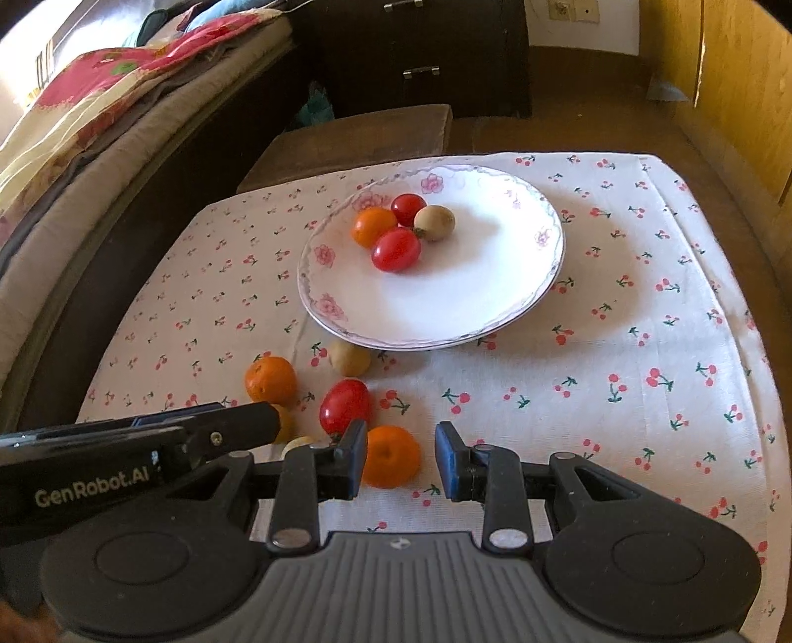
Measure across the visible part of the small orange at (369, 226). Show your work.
Physical size ~ 3.6 cm
Edges: (354, 240), (389, 209)
Size in pixels = sqrt((389 - 354)**2 + (240 - 209)**2) = 47 px
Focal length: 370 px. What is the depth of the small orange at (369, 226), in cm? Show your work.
Depth = focal length * physical size / size in pixels = 370 * 3.6 / 47 = 28.3 cm
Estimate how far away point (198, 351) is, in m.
0.283
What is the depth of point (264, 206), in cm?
39.1
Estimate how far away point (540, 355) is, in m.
0.211
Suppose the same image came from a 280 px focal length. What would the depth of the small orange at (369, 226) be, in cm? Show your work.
Depth = focal length * physical size / size in pixels = 280 * 3.6 / 47 = 21.4 cm
